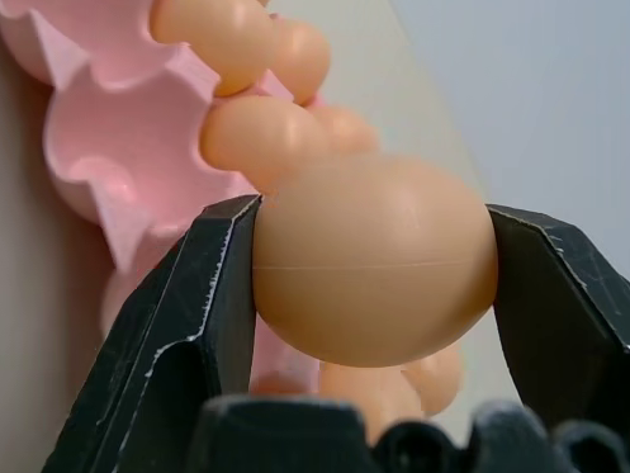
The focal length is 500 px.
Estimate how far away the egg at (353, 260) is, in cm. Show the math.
Actual span ≈ 4.3 cm
Edges: (254, 260), (496, 260)
Span in the image = 496 − 254 = 242 px
Distance from the camera = focal length × actual span ÷ span in the image = 500 × 4.3 ÷ 242 = 8.9 cm
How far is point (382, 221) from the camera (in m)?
0.084
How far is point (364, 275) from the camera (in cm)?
8.3
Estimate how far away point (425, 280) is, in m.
0.084
